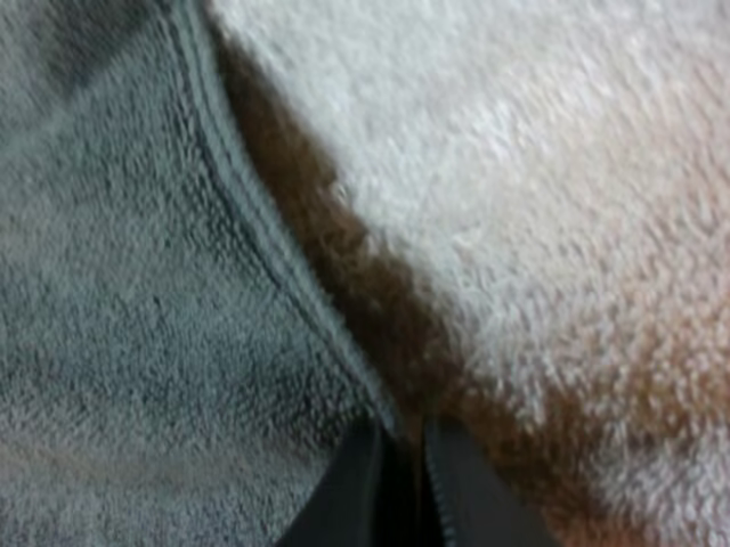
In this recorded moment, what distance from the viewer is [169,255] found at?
140mm

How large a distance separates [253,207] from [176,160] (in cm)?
1.8

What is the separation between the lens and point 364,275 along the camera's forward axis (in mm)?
129

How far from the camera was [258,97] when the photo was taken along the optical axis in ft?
0.436

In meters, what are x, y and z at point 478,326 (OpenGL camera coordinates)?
(0.019, -0.008, -0.124)

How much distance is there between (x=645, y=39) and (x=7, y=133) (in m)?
0.130

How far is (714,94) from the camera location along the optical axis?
107mm

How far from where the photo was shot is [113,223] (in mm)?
143

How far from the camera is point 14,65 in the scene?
0.149m

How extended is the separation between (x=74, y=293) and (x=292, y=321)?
0.050 m

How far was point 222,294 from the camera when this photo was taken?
0.137 metres

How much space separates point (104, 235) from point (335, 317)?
53mm

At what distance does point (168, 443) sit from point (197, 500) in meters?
0.013

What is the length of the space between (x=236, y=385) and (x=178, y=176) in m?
0.043

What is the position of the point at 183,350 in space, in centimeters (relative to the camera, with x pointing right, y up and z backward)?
(-3.8, -1.3, -14.0)

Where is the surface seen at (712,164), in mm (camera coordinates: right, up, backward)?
(53, 19, -109)

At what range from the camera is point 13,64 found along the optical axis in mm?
149

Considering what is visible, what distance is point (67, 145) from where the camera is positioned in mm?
147
